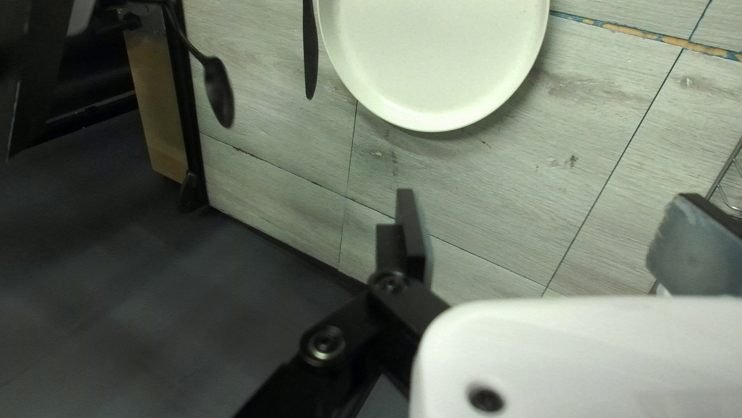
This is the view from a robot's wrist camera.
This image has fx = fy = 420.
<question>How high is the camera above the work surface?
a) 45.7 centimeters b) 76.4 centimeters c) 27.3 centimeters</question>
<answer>a</answer>
